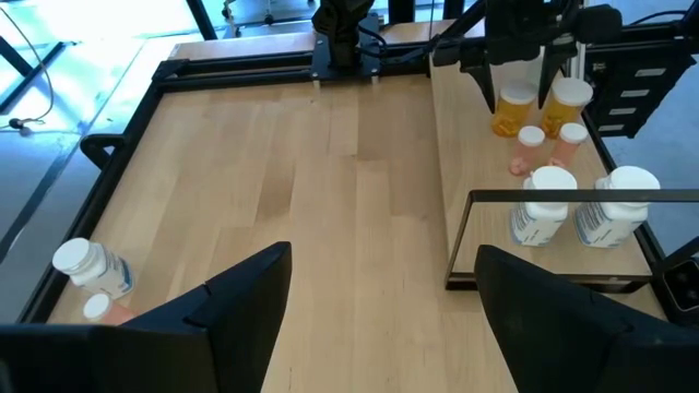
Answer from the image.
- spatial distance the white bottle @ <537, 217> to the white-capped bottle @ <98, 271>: 477 millimeters
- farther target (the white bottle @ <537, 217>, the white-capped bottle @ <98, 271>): the white-capped bottle
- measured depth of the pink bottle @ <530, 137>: 392 millimeters
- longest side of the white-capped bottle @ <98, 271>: 91 millimeters
